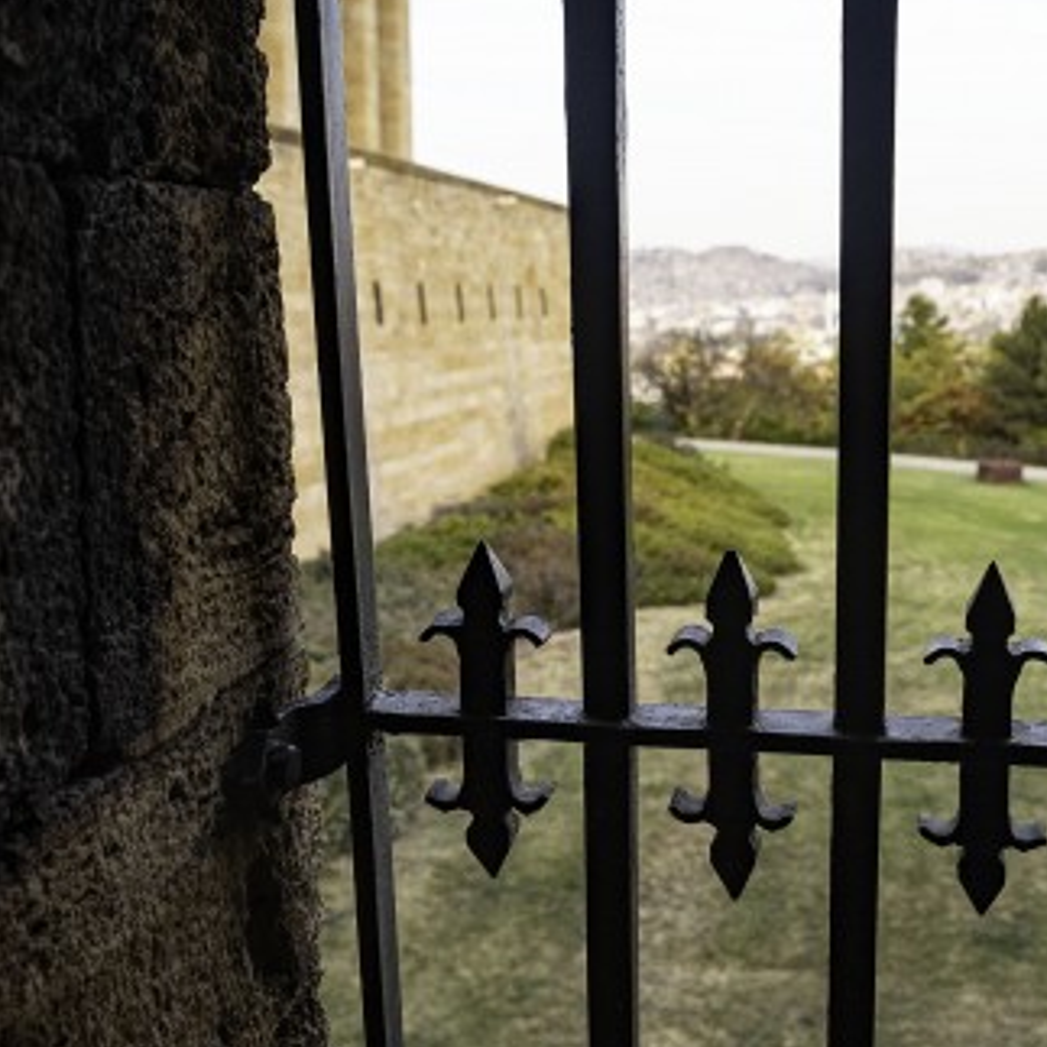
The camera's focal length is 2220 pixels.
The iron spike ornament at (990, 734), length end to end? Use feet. 0.6 ft
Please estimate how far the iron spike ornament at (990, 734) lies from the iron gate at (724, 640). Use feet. 0.5 ft
